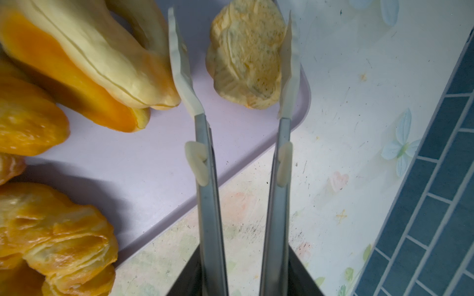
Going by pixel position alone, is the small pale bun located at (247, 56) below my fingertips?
No
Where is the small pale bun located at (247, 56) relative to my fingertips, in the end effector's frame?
Right by 0.7 centimetres, then up by 9.3 centimetres, then forward by 7.7 centimetres
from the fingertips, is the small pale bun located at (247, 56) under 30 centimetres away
Yes
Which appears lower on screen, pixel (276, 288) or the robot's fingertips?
Pixel (276, 288)
